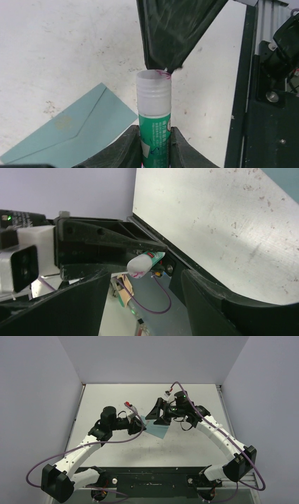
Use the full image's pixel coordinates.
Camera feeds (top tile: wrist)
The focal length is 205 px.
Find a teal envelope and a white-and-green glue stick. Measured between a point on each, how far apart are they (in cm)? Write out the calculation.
Teal envelope: at (74, 133), depth ≈ 37.5 cm
White-and-green glue stick: at (154, 98), depth ≈ 10.8 cm
Difference in the image plane ≈ 16.6 cm
Depth difference = 37.5 − 10.8 = 26.7 cm
Straight-line distance = √(difference in the image plane² + depth difference²) = √(16.6² + 26.7²) = 31.4 cm
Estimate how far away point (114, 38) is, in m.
0.491
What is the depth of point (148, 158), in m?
0.129
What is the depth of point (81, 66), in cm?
44.2
